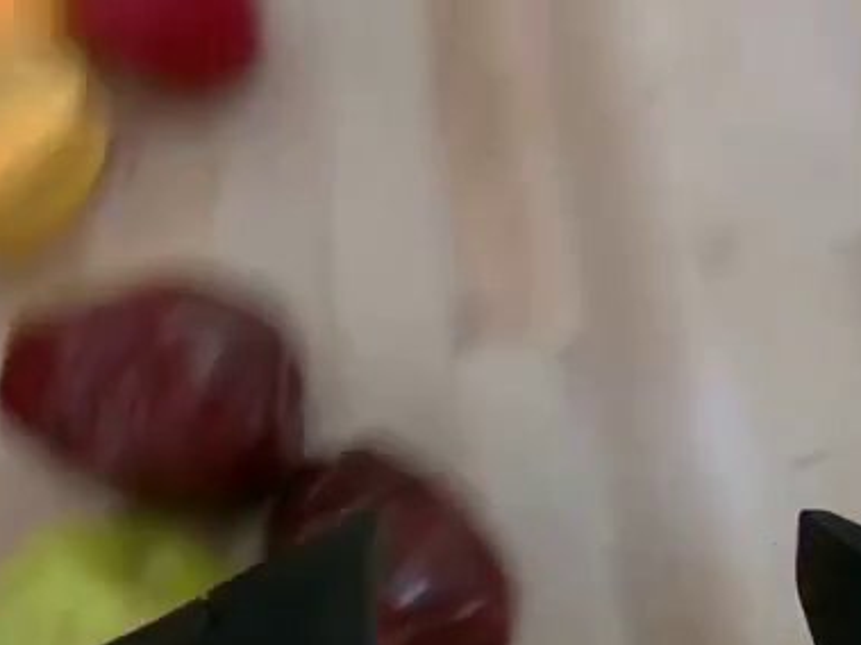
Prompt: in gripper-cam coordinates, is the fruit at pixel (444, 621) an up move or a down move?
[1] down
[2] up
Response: [1]

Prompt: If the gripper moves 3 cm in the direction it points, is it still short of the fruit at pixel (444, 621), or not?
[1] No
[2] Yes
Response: [2]

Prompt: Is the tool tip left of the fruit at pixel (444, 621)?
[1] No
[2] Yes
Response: [1]

